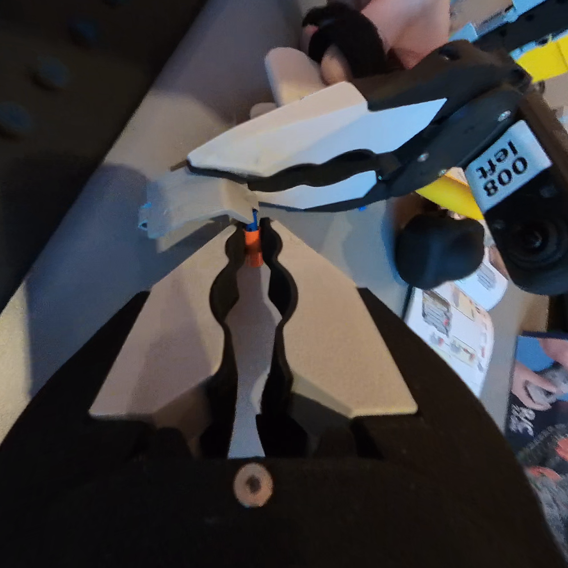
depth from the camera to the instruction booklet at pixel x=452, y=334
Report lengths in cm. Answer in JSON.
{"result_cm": 28.3}
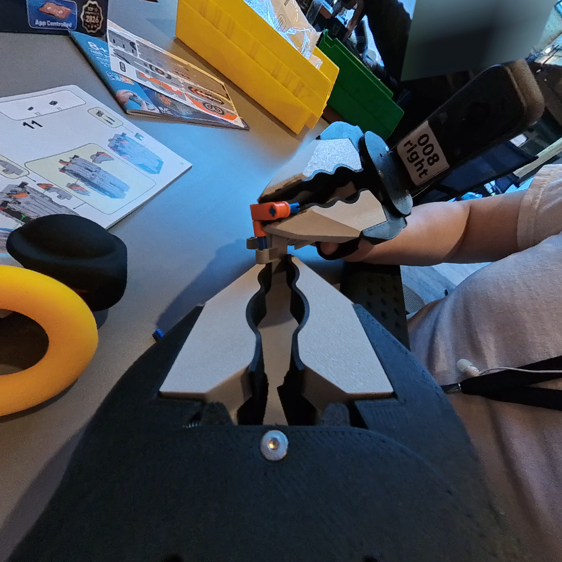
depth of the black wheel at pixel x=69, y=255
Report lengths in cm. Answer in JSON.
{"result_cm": 11.3}
